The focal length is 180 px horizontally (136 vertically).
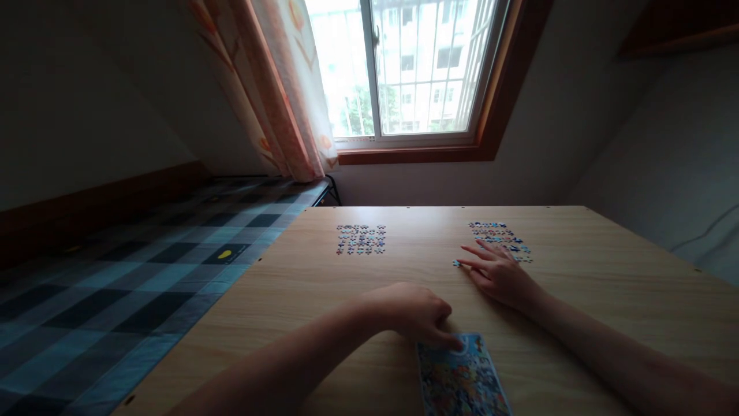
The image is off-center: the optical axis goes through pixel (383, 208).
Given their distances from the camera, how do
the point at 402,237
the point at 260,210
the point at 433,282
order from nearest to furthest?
the point at 433,282, the point at 402,237, the point at 260,210

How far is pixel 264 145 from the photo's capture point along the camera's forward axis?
101.4 cm

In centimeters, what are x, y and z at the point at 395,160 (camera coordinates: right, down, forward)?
(7.5, -38.8, 111.8)

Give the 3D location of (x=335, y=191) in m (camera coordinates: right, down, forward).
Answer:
(-0.324, -0.160, 1.258)

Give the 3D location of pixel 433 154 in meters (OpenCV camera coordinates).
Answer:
(0.300, -0.421, 1.080)

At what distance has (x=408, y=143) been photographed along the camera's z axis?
1.144 m

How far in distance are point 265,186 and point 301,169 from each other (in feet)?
0.937

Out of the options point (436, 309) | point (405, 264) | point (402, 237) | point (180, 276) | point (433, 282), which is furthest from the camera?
point (180, 276)

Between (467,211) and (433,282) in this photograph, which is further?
(467,211)

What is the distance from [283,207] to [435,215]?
72.3 cm

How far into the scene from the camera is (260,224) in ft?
2.557

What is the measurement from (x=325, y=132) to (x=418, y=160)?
570 mm

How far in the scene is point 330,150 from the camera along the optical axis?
1086mm

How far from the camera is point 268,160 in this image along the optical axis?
1.074m

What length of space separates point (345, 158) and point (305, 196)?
1.275ft

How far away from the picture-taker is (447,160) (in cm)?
109.3

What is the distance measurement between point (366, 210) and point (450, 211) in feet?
0.892

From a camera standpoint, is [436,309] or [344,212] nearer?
[436,309]

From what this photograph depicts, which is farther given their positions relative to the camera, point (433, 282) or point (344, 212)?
point (344, 212)

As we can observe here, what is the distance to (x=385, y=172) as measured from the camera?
1.180 meters

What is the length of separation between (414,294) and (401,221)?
0.311 metres

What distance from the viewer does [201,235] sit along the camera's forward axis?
2.380ft

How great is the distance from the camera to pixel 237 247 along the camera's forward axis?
651 millimetres
